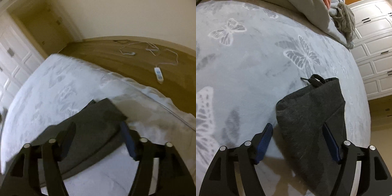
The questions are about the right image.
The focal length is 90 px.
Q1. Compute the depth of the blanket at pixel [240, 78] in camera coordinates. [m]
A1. 0.094 m

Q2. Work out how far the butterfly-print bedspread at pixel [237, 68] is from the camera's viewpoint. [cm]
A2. 9.3 cm

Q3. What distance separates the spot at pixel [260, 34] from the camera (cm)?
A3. 12.5 cm

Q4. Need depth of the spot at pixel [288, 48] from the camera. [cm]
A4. 16.3 cm

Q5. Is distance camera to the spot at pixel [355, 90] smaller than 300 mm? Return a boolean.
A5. false

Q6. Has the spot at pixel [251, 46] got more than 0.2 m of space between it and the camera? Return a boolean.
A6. false

